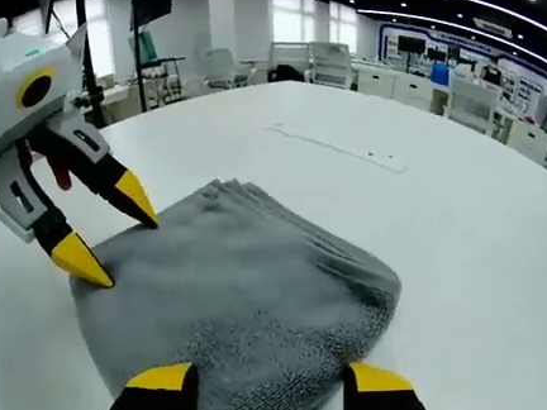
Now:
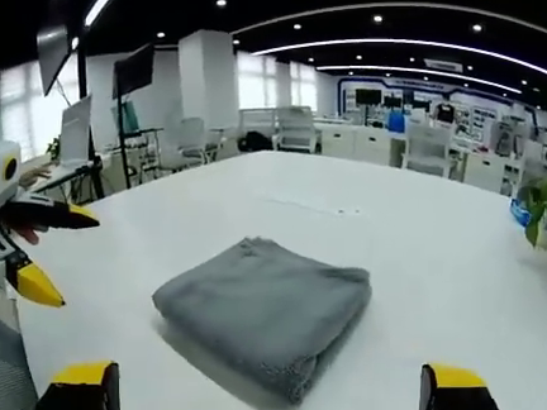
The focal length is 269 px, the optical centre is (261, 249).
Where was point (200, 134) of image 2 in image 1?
[229, 66]
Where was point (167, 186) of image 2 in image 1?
[174, 113]
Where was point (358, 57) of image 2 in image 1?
[403, 5]
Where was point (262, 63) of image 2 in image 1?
[300, 1]
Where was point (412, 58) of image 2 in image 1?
[460, 15]
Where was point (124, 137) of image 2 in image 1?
[141, 67]
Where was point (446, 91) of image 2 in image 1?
[493, 55]
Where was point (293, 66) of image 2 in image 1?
[332, 6]
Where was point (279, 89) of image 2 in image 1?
[316, 27]
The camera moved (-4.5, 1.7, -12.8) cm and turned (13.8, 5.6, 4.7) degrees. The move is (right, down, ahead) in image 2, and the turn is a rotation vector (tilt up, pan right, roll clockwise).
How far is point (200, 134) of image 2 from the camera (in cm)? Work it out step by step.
In image 1: (229, 66)
Lens distortion: too large to triangulate
Estimated depth ≈ 338.0 cm
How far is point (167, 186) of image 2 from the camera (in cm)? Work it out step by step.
In image 1: (174, 113)
Lens distortion: too large to triangulate
Estimated depth ≈ 81.8 cm
